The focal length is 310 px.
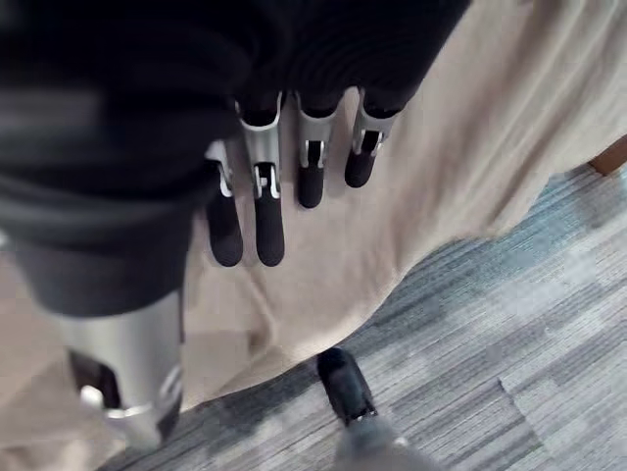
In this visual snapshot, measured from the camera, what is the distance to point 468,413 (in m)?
0.573

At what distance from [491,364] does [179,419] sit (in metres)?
0.595

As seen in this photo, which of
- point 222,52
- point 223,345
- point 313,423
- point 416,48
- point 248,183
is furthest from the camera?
point 313,423

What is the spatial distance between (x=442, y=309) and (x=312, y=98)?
24.53 inches

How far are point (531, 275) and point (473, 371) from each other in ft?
0.860

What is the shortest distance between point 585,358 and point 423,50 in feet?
2.643

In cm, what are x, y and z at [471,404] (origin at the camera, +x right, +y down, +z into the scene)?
(31.0, 28.5, 57.8)

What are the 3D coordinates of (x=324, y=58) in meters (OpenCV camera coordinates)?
(0.004, -0.044, 0.069)

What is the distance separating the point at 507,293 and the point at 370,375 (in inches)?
13.79

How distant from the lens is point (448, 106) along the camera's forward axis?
17.8cm

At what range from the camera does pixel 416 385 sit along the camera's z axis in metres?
0.587

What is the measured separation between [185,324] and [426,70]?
0.509 ft

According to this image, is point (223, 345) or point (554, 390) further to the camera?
point (554, 390)

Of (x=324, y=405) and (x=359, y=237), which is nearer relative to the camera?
(x=359, y=237)

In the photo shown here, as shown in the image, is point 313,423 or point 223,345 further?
point 313,423

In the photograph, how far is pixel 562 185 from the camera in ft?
2.545

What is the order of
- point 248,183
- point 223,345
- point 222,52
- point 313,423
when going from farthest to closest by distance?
1. point 313,423
2. point 223,345
3. point 248,183
4. point 222,52

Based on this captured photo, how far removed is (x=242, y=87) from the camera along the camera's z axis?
65 mm

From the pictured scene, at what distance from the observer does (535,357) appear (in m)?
0.615

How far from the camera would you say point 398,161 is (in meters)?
0.183

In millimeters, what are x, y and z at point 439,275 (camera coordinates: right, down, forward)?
(291, 48, 674)

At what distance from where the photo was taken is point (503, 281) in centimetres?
67.3

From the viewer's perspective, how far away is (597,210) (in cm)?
74.9
